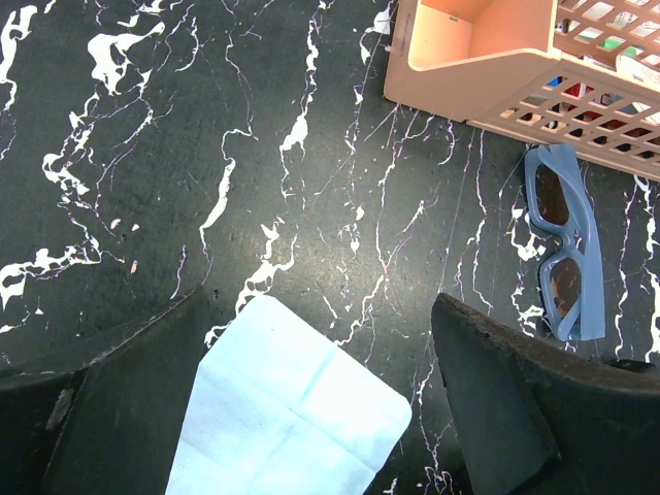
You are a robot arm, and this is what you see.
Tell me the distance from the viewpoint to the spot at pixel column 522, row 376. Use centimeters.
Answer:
Maybe 8.2 centimeters.
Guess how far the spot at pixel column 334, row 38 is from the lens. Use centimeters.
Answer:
Estimated at 28.5 centimeters.
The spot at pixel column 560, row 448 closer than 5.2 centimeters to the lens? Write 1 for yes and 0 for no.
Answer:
0
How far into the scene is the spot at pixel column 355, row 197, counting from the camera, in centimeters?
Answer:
Somewhere near 27.7 centimeters.
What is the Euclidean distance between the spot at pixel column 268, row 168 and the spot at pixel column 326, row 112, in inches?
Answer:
Best guess: 2.3 inches.
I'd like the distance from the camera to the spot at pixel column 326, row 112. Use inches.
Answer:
It's roughly 11.0 inches from the lens.
